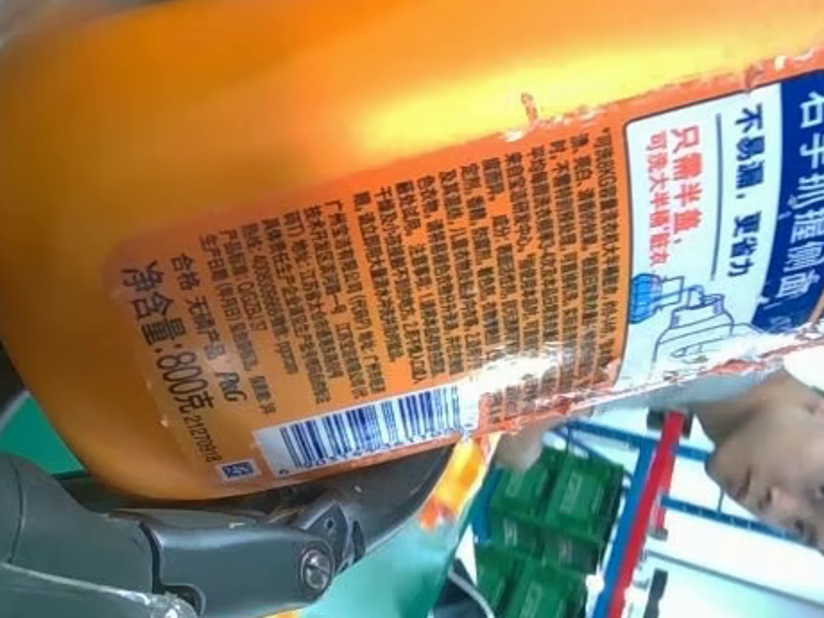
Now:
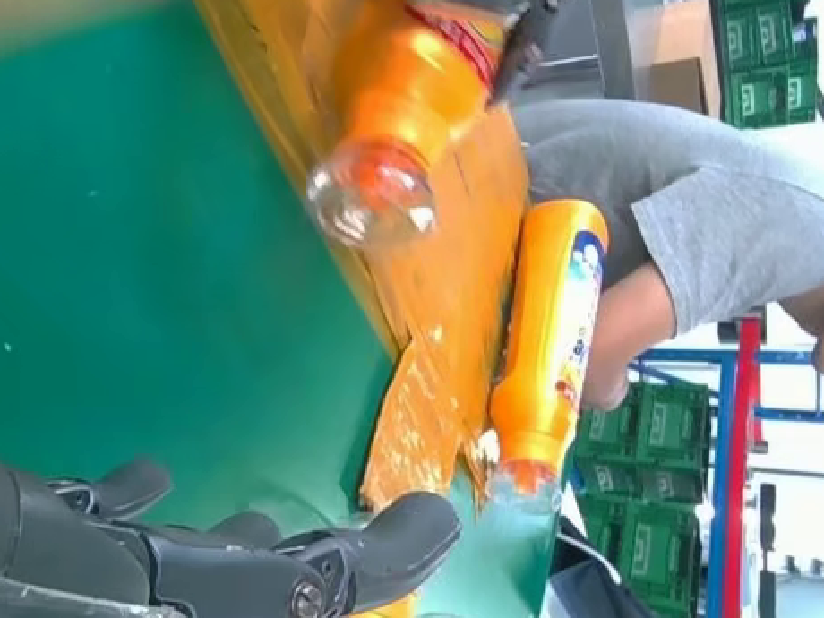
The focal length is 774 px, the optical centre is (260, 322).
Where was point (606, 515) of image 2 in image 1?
[504, 568]
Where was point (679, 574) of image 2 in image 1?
out of view
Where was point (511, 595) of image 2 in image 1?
out of view
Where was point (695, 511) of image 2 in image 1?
[586, 581]
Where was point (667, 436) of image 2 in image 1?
[576, 505]
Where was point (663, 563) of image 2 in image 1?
out of view
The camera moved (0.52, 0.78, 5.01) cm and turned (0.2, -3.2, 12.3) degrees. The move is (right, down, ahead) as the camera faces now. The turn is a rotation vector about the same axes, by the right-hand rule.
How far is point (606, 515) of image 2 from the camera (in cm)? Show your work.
Match in image 1: (504, 568)
Lens distortion: small
Corrected for the turn = (504, 568) rotated by (-0.2, 3.2, -12.3) degrees = (601, 513)
Parallax in x = 601 - 606 = -5 px, too small to triangulate
Depth ≈ 256.0 cm
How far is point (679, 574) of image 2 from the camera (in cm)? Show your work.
Match in image 1: out of view, so can't triangulate
Depth ≈ 237.5 cm
